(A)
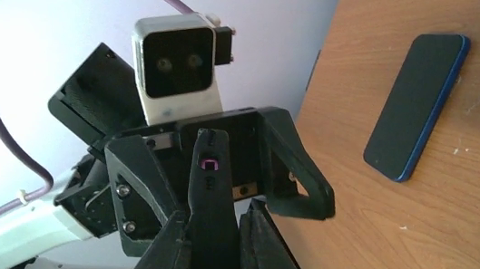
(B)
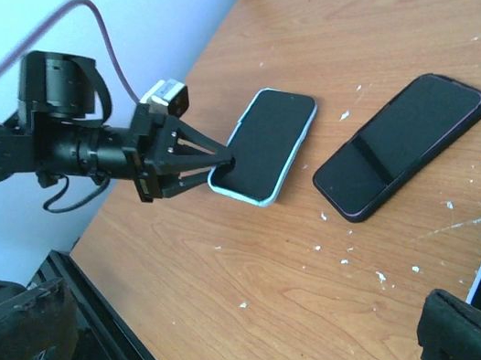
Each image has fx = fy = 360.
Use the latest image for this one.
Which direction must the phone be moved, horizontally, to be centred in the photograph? left
